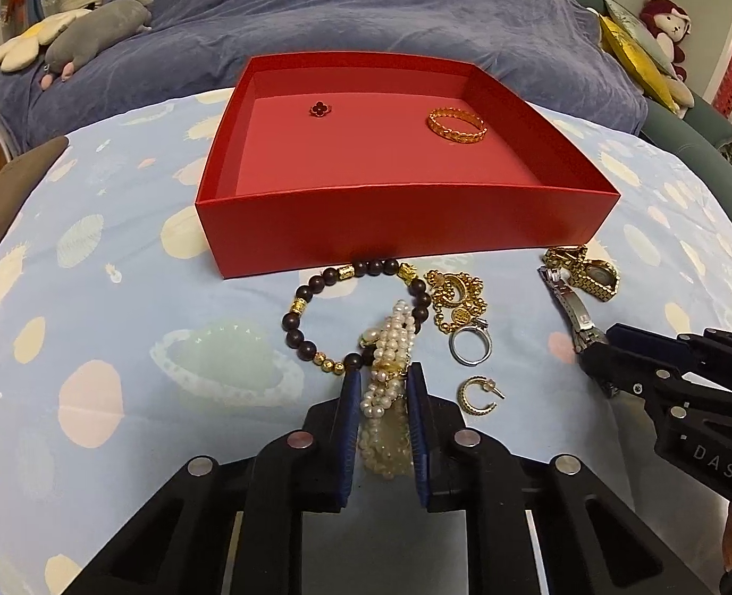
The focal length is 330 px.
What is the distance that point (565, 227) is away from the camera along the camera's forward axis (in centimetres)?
17.6

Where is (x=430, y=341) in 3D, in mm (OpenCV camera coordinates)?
(29, 20, 148)

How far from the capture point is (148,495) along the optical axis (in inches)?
3.71

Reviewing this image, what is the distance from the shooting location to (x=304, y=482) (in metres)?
0.070

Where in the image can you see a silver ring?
(471, 345)

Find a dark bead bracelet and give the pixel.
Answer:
(299,310)

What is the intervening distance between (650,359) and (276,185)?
0.232 m

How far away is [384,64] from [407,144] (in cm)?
12.1

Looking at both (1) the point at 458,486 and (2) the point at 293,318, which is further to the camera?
(2) the point at 293,318

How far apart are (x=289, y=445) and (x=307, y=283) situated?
3.75 inches

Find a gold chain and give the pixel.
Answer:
(456, 295)

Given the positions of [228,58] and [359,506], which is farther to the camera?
[228,58]

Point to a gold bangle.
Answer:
(456,124)

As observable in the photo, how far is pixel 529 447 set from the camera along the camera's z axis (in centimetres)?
12.0

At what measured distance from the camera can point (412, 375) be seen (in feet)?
0.367

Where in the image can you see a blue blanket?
(358,6)

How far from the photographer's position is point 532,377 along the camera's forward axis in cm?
14.0

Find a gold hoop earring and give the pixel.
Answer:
[478, 396]

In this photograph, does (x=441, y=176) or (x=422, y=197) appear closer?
(x=422, y=197)

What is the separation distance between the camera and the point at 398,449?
11.4 centimetres

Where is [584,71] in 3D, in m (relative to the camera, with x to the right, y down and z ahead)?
(0.698, -0.743, 0.706)

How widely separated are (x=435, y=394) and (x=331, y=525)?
6.9 cm

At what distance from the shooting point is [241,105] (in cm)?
21.2
